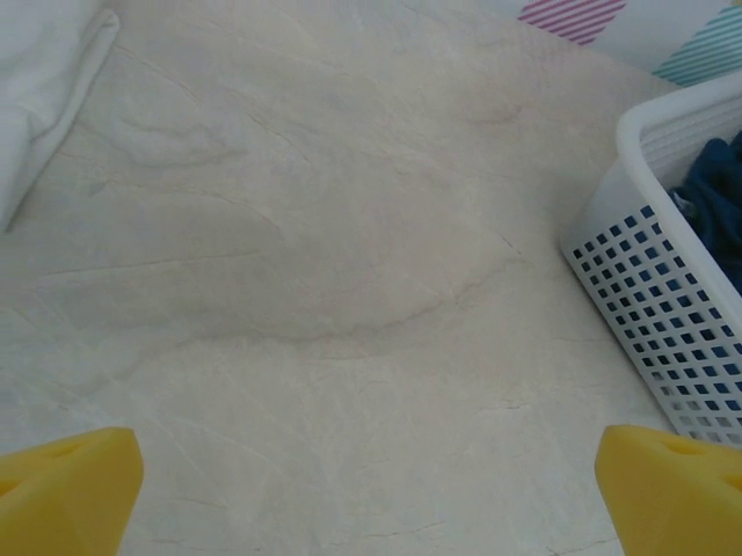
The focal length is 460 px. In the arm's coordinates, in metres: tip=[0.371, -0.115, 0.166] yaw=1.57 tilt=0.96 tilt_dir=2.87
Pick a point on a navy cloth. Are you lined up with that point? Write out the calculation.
Navy cloth: at (710, 196)
Going straight down, the gripper lands at: (260, 479)
Gap right in the picture ≈ 0.295 m
Gap up in the picture ≈ 0.187 m
Picture right, in the arm's axes = (cos(yaw), sin(yaw)) = (cos(1.57), sin(1.57)) = (0.001, 1.000)
Picture up, in the arm's axes = (-sin(yaw), cos(yaw)) = (-1.000, 0.001)
Move = gap right × picture right + gap up × picture up = 0.295 × (0.001, 1.000) + 0.187 × (-1.000, 0.001) = (-0.187, 0.295) m
Target = tip + move = (0.371, -0.115) + (-0.187, 0.295) = (0.184, 0.180) m
Length of the move = √((-0.187)² + 0.295²) = 0.349 m
Lined up (within 0.02 m)? 0.349 ≥ 0.02, so no
